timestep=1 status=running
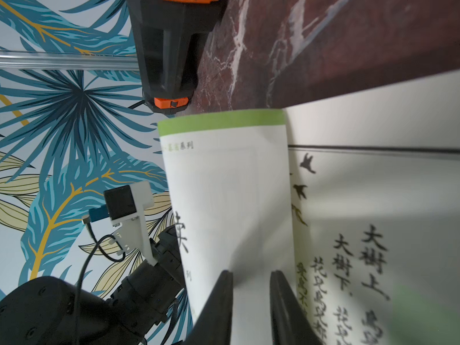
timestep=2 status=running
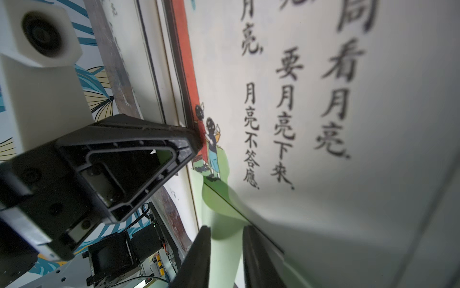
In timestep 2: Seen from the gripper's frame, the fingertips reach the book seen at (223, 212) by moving 0 cm left, 0 cm up and 1 cm forward.
